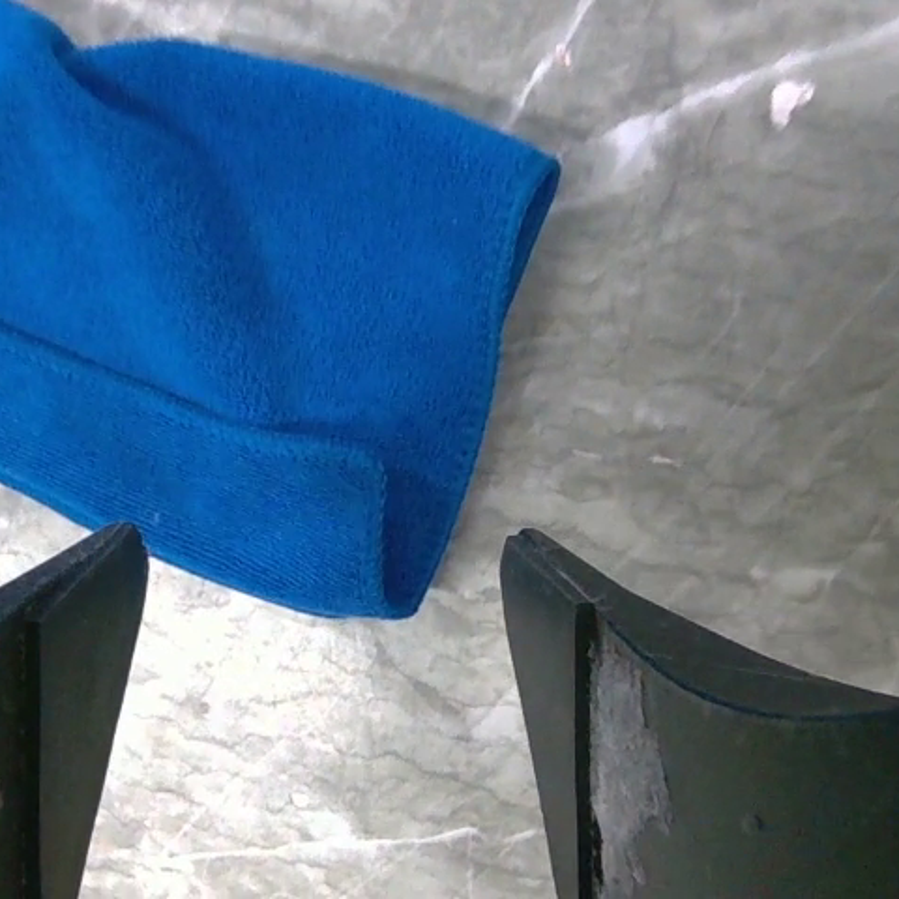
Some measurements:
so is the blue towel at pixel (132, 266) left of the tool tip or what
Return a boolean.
true
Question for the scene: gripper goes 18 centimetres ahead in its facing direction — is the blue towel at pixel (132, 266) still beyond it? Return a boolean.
false
